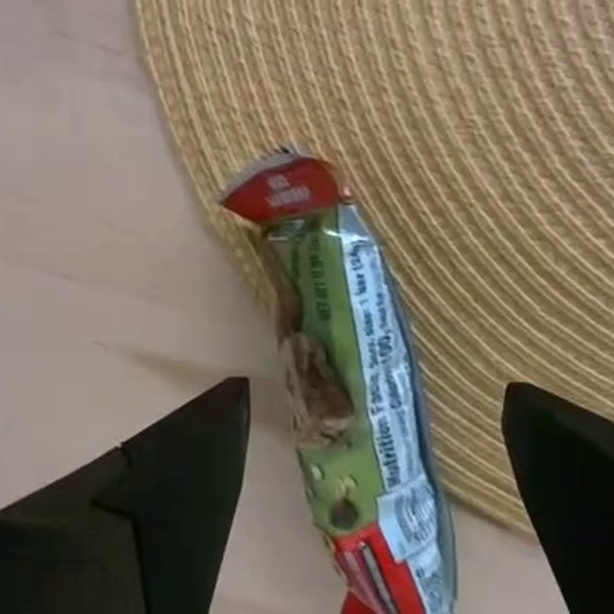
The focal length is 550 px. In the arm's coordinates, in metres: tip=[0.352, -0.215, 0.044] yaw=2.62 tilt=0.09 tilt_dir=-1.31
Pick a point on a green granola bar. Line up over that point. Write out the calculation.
Green granola bar: at (350, 410)
Where the gripper would land: (386, 383)
Offset right in the image ≈ -0.007 m
Offset up in the image ≈ -0.005 m
Image right, in the arm's axes = (cos(yaw), sin(yaw)) = (cos(2.62), sin(2.62)) = (-0.867, 0.498)
Image up, in the arm's axes = (-sin(yaw), cos(yaw)) = (-0.498, -0.867)
Move = offset right · image right + offset up · image up = -0.007 · (-0.867, 0.498) + (-0.005) · (-0.498, -0.867) = (0.009, 0.001) m
New position = tip + move = (0.352, -0.215) + (0.009, 0.001) = (0.361, -0.214) m
Distance to move = √(0.009² + 0.001²) = 0.009 m
Lined up already (within 0.02 m)? 0.009 < 0.02, so yes
